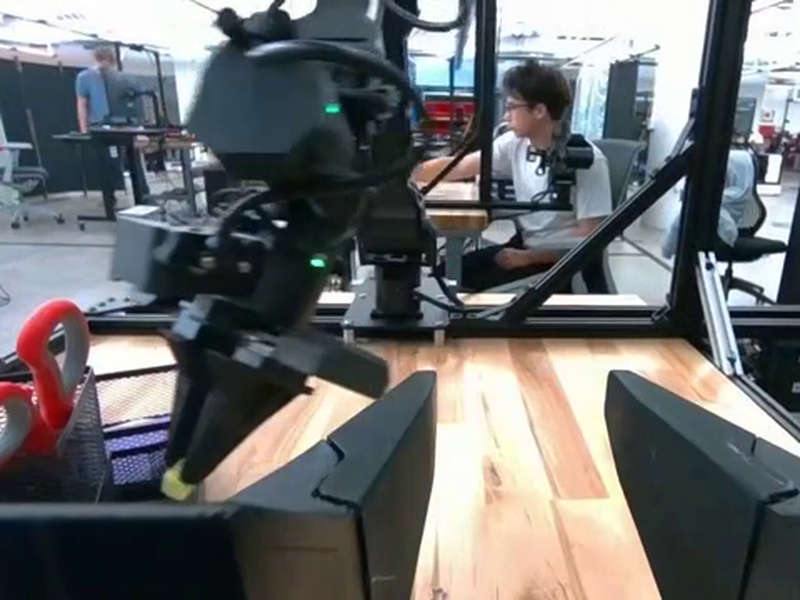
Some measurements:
Q1. Give the two-axis move, ignoring depth, that centers the gripper on the red-handled scissors at (37, 417).
A1. Left 21.1 cm and down 7.5 cm.

Q2. The red-handled scissors at (37, 417) is how far from the camera?
A2. 24.2 cm.

